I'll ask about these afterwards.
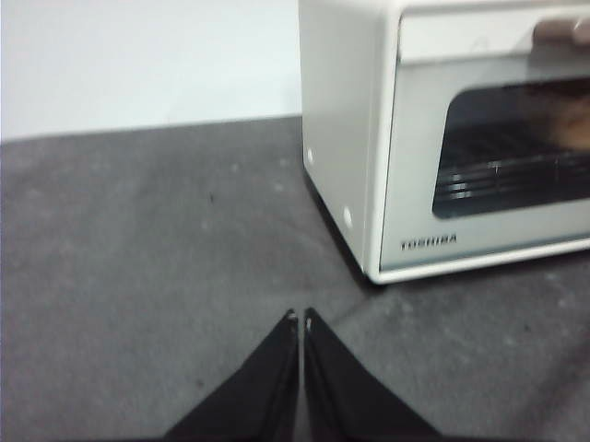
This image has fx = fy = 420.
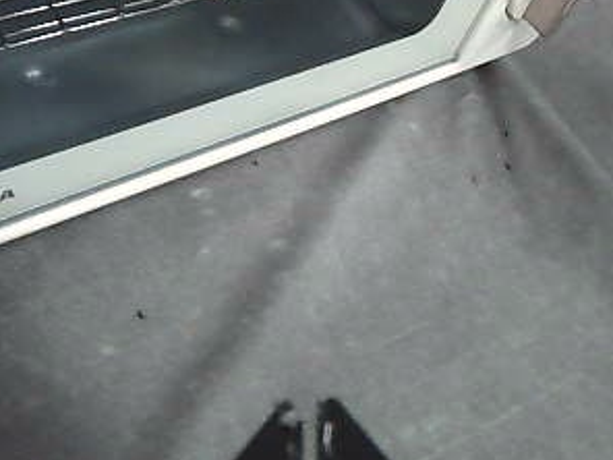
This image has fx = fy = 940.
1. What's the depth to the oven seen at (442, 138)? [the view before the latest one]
Around 24.4 cm.
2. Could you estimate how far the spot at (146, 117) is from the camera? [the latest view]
About 36.2 cm.
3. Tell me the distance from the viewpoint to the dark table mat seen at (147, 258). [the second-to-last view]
That's 36.5 cm.
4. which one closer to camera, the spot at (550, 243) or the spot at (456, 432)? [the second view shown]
The spot at (456, 432) is nearer the lens.
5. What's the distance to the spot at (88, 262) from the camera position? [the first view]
About 36.2 cm.
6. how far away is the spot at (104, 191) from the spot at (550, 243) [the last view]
About 22.5 cm apart.
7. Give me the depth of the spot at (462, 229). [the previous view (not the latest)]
It's 28.5 cm away.
